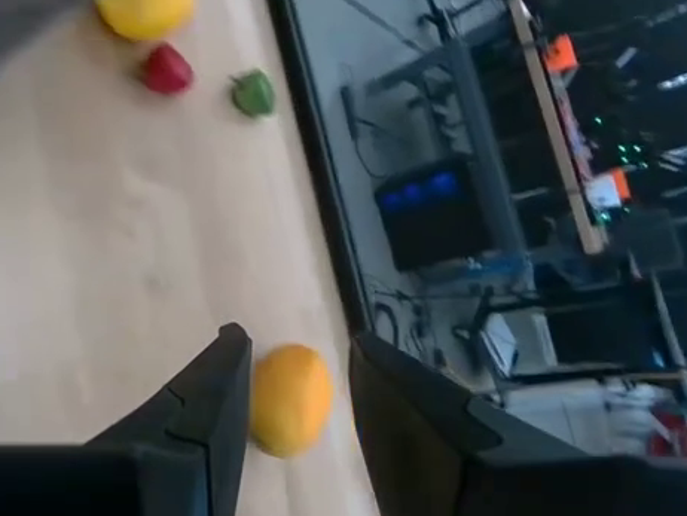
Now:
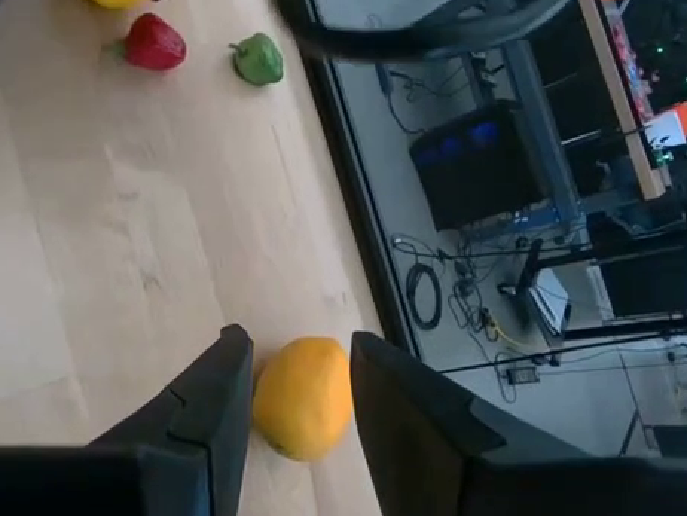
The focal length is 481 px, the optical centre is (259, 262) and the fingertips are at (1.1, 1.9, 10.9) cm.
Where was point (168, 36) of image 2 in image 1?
[180, 65]
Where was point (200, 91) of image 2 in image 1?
[202, 116]
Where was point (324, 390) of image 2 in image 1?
[303, 391]
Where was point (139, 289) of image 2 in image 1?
[142, 288]
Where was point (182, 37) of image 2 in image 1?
[191, 67]
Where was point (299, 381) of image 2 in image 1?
[281, 382]
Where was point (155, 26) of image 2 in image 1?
[169, 55]
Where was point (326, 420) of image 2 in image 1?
[304, 418]
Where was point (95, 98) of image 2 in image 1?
[113, 115]
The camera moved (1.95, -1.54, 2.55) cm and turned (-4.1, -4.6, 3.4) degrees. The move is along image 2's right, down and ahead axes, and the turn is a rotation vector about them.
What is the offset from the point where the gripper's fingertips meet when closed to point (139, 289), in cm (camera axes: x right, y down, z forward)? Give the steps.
In image 1: (142, 288)
Lens distortion: small
With the camera's turn undone = (142, 288) rotated by (4.1, 4.6, -3.4) degrees = (183, 259)
Disparity in x = 183 − 139 = 44 px
Pixels from centre = 183 − 259 = -76 px
Depth = (focal length × move right − pixels from centre × move ahead) / disparity = (481 × 1.95 − (-76) × 2.55) / 44 = (937.95 − (-193.8)) / 44 = 1131.75 / 44 = 25.7 cm
Right of the camera = (x − centre x) × depth / focal length = (139 − 259) × 25.7 / 481 = -6.4 cm
Down from the camera = (y − centre y) × depth / focal length = (289 − 262) × 25.7 / 481 = 1.4 cm
From the fingertips = (right, down, depth) − fingertips = (-6.4, 1.4, 25.7) − (1.1, 1.9, 10.9) = (-7.5, -0.5, 14.8) cm
Would closing now pinch that exact spot? no
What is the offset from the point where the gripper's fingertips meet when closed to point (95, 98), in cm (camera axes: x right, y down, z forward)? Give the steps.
In image 1: (113, 115)
Lens distortion: small
With the camera's turn undone = (113, 115) rotated by (4.1, 4.6, -3.4) degrees = (142, 88)
Disparity in x = 142 − 95 = 47 px
Pixels from centre = 142 − 259 = -117 px
Depth = (focal length × move right − pixels from centre × move ahead) / disparity = (481 × 1.95 − (-117) × 2.55) / 47 = (937.95 − (-298.35)) / 47 = 1236.3 / 47 = 26.3 cm
Right of the camera = (x − centre x) × depth / focal length = (95 − 259) × 26.3 / 481 = -9.0 cm
Down from the camera = (y − centre y) × depth / focal length = (98 − 262) × 26.3 / 481 = -9.0 cm
From the fingertips = (right, down, depth) − fingertips = (-9.0, -9.0, 26.3) − (1.1, 1.9, 10.9) = (-10.1, -10.9, 15.4) cm
Would closing now pinch that exact spot? no
